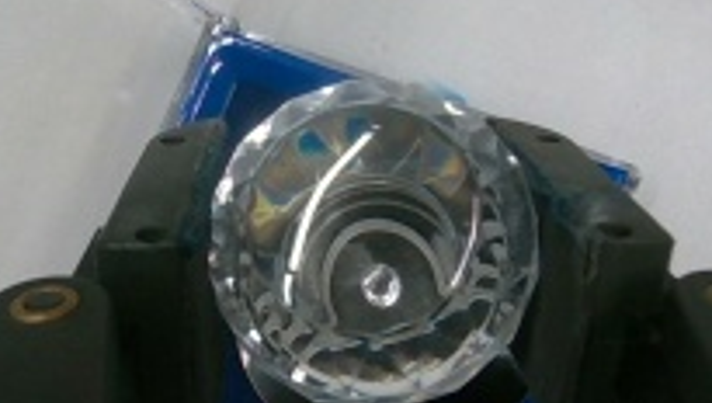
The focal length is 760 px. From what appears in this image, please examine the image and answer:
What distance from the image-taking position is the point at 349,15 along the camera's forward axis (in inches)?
6.46

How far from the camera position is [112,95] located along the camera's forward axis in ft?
0.544

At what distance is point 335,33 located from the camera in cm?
16.4

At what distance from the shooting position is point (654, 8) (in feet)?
0.520

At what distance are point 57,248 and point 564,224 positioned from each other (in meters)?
0.115

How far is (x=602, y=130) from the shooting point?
155mm

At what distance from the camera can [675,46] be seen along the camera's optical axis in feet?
0.514

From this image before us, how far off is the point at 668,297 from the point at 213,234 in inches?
2.05

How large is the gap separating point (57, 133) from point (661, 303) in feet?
0.433

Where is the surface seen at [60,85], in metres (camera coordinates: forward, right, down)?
(0.167, -0.067, -0.026)

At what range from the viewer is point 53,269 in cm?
16.0

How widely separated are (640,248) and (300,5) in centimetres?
10.6

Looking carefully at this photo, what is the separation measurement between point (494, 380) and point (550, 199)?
28 mm

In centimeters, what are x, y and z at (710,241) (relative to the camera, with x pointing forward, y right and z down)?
(14.9, 6.8, 0.8)

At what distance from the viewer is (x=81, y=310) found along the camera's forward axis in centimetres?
7.5

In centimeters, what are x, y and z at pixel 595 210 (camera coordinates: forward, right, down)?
(8.7, 2.7, 0.1)

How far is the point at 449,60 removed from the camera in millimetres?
160
